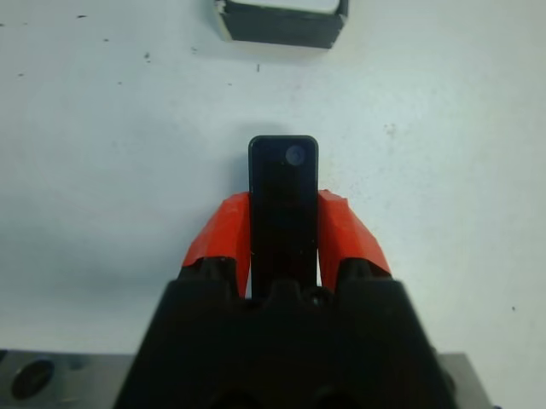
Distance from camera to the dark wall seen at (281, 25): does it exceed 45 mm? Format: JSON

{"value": true}

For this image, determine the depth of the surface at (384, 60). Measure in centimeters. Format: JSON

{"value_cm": 11.4}

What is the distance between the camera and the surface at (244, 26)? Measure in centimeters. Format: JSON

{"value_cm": 9.7}

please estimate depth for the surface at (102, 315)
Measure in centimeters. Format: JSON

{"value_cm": 12.0}

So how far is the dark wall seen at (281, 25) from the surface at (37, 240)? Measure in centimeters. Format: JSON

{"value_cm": 13.8}

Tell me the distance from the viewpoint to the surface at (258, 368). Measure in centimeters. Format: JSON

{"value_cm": 4.5}

